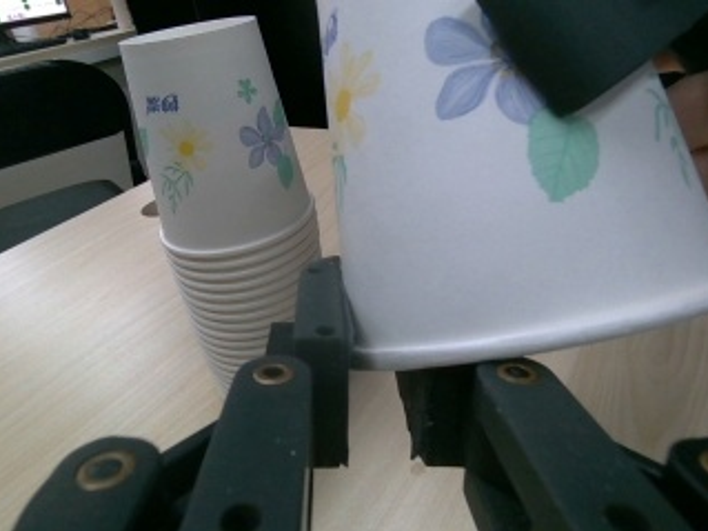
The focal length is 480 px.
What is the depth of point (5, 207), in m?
1.190
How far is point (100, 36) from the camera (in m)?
1.573
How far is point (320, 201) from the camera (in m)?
0.461
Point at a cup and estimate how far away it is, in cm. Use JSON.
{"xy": [531, 243], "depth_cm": 7.6}
